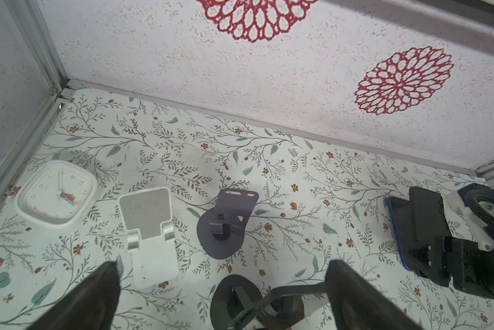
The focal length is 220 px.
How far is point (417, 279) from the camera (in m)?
0.414
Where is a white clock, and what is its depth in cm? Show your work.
Location: (54, 200)
Opposite edges: (33, 175), (83, 216)
Apparent span = √((83 − 33)² + (216 − 175)²) = 65 px
Real span ≈ 9.7 cm
Depth = focal length × real span ÷ apparent span = 220 × 9.7 ÷ 65 = 32.8 cm
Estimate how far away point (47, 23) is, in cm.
40.1
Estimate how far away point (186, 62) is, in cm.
44.9
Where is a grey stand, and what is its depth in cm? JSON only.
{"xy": [230, 219], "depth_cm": 33.7}
